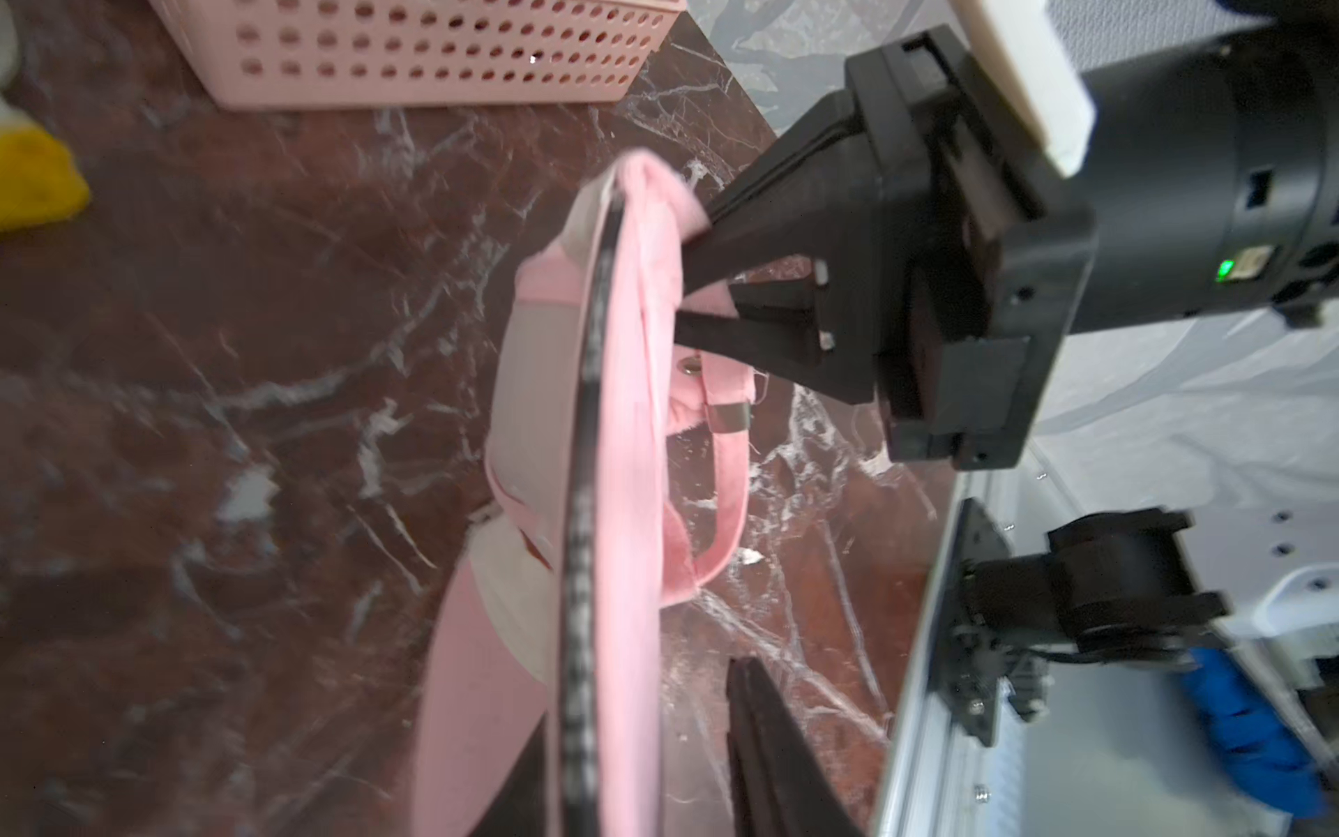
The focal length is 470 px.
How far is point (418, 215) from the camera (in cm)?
25.3
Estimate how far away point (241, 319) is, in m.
0.193
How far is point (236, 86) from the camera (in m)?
0.209
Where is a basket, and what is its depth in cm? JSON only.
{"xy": [272, 54], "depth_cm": 20.6}
